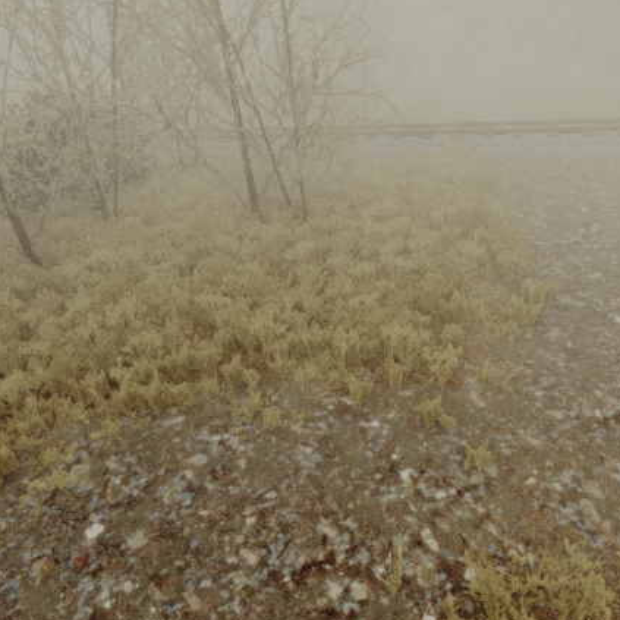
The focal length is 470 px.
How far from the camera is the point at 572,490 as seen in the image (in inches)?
176

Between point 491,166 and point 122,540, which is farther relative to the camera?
point 491,166

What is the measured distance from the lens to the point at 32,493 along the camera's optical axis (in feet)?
16.7

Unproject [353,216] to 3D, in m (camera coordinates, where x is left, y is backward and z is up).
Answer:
(-1.03, -10.66, 2.22)

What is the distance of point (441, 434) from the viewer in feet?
17.1

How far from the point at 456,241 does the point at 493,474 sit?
596 centimetres

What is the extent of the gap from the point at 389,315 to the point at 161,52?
11080mm

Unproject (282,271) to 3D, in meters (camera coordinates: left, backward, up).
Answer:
(0.51, -8.72, 0.75)

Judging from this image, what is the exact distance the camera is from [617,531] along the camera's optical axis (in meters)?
4.11

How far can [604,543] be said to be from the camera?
4.04 metres

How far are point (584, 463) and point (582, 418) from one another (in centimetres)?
66

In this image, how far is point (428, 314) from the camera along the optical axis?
7.33 metres

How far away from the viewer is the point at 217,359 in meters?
6.38

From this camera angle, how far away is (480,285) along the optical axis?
7.66 metres

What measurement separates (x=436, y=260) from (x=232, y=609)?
230 inches

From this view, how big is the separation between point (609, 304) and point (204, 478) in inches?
247

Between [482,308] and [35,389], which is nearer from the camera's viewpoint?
[35,389]

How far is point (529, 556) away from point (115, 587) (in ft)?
11.3

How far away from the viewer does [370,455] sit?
509 centimetres

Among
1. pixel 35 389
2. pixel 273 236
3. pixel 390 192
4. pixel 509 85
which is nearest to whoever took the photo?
pixel 35 389

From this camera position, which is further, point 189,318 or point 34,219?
point 34,219

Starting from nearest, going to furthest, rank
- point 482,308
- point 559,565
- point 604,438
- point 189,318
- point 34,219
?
1. point 559,565
2. point 604,438
3. point 482,308
4. point 189,318
5. point 34,219
